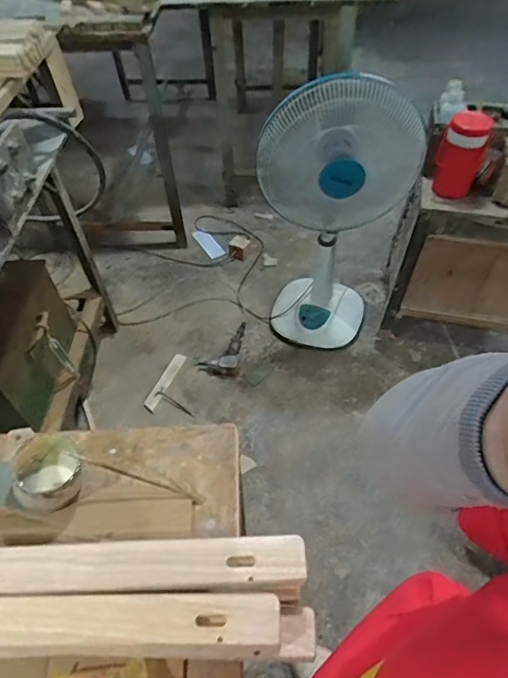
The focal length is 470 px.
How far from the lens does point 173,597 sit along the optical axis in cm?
45.0

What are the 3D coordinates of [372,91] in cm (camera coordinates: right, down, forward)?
(29.6, -61.4, 116.8)

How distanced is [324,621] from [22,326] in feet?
3.715

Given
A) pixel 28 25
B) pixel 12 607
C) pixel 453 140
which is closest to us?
pixel 12 607

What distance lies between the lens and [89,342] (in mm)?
1631

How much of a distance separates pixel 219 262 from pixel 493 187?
1184 millimetres

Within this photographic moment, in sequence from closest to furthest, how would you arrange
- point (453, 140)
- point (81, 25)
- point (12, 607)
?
point (12, 607)
point (453, 140)
point (81, 25)

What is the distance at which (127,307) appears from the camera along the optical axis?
6.458 feet

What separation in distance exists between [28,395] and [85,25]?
1.338 metres

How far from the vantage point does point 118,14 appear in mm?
1653

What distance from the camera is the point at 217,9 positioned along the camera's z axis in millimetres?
2076

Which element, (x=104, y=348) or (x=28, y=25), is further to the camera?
(x=104, y=348)

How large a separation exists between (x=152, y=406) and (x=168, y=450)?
1.035 metres

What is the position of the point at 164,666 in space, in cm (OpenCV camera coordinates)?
(-9.2, 34.0, 48.7)

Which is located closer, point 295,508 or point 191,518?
point 191,518

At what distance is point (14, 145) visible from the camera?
37.47 inches

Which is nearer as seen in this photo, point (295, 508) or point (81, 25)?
point (295, 508)

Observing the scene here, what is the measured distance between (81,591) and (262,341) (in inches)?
56.01

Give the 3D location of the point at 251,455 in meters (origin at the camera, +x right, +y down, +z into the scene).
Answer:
(-0.007, 0.376, 1.524)

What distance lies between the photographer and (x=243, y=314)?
6.334 ft

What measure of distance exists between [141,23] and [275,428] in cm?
152.7

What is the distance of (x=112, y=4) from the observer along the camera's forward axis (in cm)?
172.1

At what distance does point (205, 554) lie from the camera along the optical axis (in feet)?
1.550
